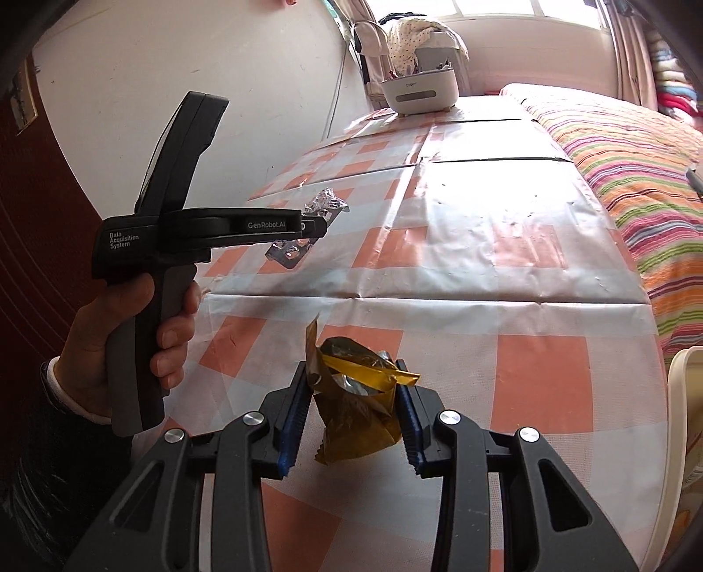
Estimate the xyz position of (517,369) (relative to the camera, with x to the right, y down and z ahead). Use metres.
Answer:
(0.086, 0.036, 0.117)

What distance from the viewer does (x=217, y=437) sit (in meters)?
0.07

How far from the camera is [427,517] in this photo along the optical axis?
3.37 inches

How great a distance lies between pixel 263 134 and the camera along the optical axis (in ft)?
2.37

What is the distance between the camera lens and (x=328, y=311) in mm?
196

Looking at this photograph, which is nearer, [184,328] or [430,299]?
[184,328]

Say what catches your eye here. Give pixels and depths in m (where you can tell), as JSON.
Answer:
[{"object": "white bin", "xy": [686, 440]}, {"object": "crumpled gold snack wrapper", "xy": [356, 405], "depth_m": 0.095}]

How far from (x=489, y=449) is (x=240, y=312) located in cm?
22.8

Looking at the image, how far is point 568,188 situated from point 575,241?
0.10m

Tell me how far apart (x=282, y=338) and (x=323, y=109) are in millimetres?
1131

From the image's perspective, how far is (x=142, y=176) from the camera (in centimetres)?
42.8

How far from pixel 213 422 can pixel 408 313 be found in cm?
15.5

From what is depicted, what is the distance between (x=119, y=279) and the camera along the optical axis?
97 millimetres

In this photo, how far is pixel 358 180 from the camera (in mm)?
358

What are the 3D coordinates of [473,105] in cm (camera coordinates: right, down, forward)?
(33.6, -53.4, 54.6)

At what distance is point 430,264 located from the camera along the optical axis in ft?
0.63

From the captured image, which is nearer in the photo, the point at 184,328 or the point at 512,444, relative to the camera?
the point at 512,444

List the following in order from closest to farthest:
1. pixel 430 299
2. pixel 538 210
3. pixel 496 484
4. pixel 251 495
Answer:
pixel 251 495
pixel 496 484
pixel 430 299
pixel 538 210
